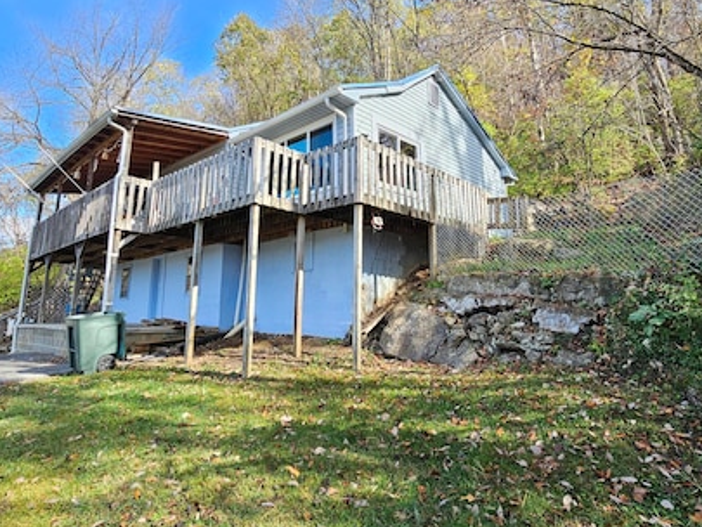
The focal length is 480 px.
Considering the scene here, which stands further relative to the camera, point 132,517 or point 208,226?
point 208,226

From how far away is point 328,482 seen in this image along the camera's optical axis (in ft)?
13.9

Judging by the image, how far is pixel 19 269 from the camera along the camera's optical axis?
2078cm

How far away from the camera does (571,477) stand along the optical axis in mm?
4046

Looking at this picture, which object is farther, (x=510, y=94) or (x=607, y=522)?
(x=510, y=94)

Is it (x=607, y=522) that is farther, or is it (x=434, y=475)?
(x=434, y=475)

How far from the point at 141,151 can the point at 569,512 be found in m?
14.0

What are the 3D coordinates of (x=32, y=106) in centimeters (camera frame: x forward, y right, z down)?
(2240, -1542, -767)

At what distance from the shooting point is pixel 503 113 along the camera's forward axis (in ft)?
59.5

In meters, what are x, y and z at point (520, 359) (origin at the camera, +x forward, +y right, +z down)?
(7.30, 2.54, 1.38)

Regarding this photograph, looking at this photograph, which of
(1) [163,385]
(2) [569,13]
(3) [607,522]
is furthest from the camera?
(1) [163,385]

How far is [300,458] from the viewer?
15.4 ft

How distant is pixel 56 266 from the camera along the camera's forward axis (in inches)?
857

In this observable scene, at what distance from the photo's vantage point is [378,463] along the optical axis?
4489 millimetres

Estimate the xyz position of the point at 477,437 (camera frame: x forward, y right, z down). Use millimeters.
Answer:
(4851, 1230, 1649)

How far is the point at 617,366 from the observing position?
6.23m

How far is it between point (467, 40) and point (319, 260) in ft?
20.7

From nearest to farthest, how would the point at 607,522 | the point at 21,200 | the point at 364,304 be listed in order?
the point at 607,522 → the point at 364,304 → the point at 21,200

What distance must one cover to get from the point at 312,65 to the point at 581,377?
21597 mm

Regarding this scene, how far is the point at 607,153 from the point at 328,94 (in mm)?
8786

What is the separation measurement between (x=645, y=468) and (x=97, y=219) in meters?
12.2

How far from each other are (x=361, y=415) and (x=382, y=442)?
821 mm

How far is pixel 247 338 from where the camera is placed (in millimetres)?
7861
